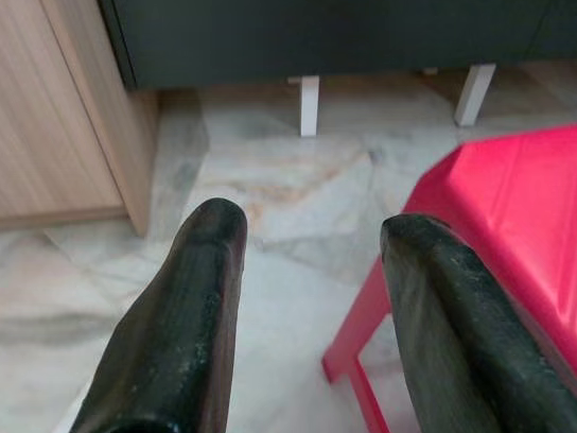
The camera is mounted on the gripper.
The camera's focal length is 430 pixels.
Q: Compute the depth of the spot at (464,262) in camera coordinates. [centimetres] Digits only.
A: 7.5
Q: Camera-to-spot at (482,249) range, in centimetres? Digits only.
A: 28.8
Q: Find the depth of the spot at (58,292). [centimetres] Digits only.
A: 75.9
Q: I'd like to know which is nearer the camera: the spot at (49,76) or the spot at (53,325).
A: spot at (49,76)
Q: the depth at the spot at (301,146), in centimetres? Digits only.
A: 103.1
